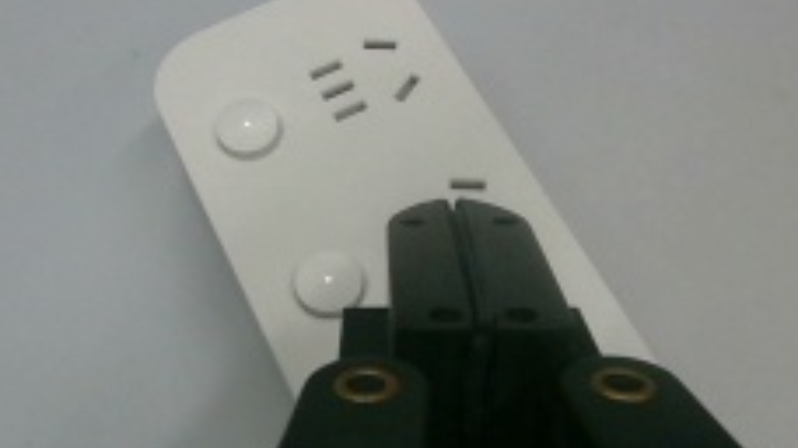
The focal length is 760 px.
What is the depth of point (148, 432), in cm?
17.6
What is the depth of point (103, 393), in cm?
18.0
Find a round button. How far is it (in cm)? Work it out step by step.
Location: (330, 285)
Endpoints: (304, 308), (351, 260)
Apparent size = sqrt((351 - 304)**2 + (308 - 260)**2) = 67 px
Real size ~ 1.4 cm
Depth = focal length * real size / apparent size = 760 * 1.4 / 67 = 15.9 cm
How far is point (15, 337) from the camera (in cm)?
18.5
